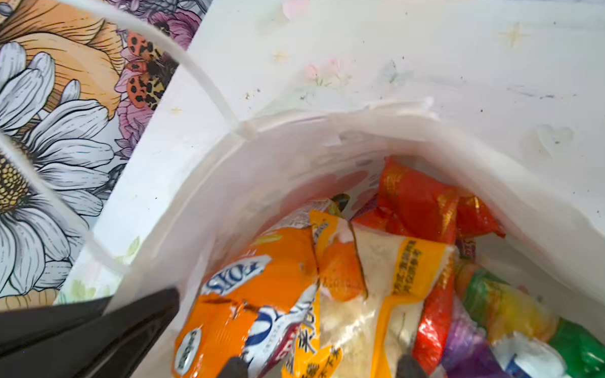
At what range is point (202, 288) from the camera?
17.5cm

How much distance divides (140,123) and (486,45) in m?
0.586

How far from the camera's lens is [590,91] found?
0.349 metres

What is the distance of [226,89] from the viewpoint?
559mm

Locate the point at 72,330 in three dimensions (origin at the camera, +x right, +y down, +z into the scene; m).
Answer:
(-0.080, 0.046, 0.125)

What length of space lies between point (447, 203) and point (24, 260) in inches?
24.86

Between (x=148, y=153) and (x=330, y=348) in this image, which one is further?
(x=148, y=153)

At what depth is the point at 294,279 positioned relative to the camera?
159mm

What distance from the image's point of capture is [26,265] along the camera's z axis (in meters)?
0.550

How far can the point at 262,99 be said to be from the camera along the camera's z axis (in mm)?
521

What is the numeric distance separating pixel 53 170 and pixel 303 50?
423 mm

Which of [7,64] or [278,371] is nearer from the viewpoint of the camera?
[278,371]

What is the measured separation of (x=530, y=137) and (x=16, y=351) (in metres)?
0.430

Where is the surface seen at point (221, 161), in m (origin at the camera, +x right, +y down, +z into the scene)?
(-0.032, -0.010, 0.137)

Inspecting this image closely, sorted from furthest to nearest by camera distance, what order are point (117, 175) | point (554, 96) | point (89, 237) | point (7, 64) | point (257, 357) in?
point (117, 175)
point (89, 237)
point (7, 64)
point (554, 96)
point (257, 357)

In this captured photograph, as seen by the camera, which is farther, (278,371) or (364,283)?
(278,371)

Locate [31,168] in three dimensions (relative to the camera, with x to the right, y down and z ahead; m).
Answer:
(-0.397, -0.030, 0.520)

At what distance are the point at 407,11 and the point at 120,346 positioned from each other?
498mm

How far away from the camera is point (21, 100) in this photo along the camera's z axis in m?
0.489

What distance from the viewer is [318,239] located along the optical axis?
170 millimetres

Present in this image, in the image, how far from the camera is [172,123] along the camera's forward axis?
0.583m

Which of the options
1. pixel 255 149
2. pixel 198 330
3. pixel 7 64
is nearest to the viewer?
pixel 255 149

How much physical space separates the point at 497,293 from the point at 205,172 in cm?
15.4
